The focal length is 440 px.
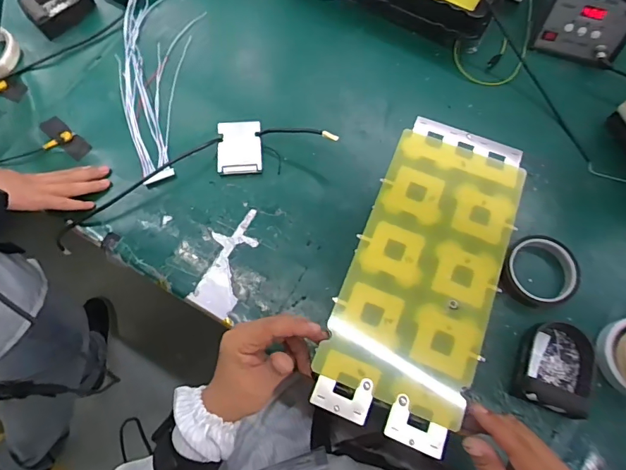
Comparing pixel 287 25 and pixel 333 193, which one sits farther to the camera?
pixel 287 25

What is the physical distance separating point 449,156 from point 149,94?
44.7 centimetres

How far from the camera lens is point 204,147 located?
0.63 m

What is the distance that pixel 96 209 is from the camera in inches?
23.49

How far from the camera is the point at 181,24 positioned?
705mm

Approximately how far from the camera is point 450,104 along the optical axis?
2.167 feet

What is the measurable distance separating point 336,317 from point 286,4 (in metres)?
0.62

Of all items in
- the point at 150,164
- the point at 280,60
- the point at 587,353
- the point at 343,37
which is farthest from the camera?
the point at 280,60

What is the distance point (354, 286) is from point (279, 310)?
16.1 centimetres

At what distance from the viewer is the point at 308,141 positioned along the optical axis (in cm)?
63.3

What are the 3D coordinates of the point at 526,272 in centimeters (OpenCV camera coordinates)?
(27.4, 4.8, 57.0)

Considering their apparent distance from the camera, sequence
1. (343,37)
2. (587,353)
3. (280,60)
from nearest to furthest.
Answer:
(587,353), (343,37), (280,60)

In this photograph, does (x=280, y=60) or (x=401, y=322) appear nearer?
(x=401, y=322)

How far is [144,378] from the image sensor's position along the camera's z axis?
111.1cm

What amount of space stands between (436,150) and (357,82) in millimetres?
326

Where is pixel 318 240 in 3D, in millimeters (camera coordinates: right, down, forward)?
(7, 7, 589)

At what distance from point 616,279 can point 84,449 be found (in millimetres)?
1185

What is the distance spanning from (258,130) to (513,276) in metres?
0.39

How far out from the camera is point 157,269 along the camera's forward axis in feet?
1.88

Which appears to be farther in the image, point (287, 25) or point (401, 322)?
point (287, 25)

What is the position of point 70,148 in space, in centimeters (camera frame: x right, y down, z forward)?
(-34.1, -12.2, 62.4)

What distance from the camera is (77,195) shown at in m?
0.57

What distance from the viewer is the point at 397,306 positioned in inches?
16.49
